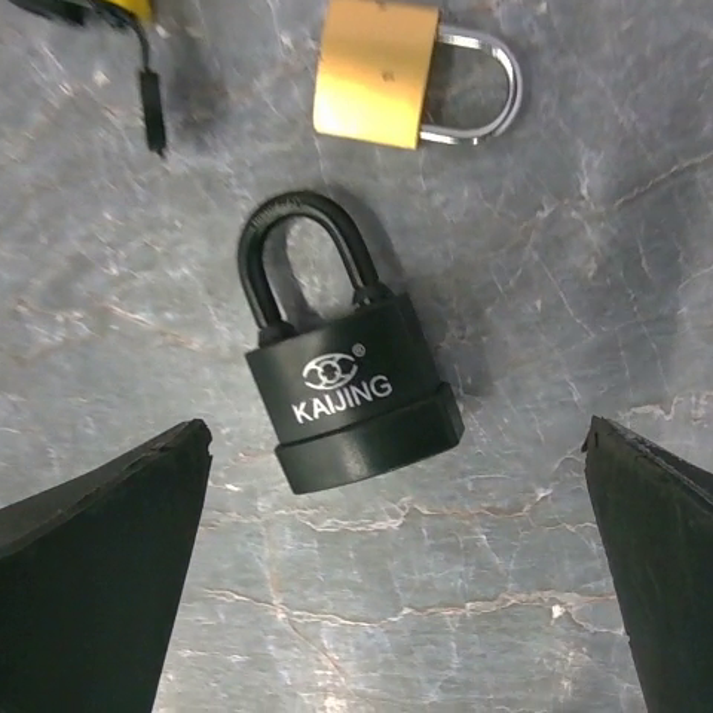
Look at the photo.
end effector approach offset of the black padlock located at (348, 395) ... 0.03 meters
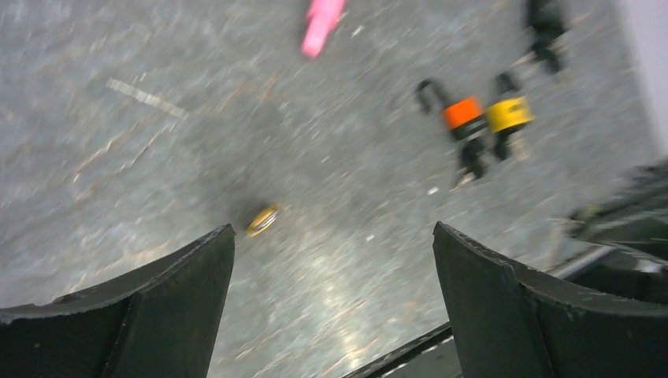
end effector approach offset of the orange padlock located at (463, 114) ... 0.25 meters
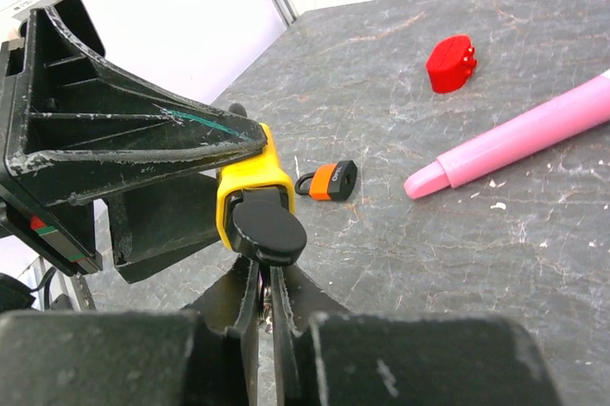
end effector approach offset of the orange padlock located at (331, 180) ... 0.18 meters
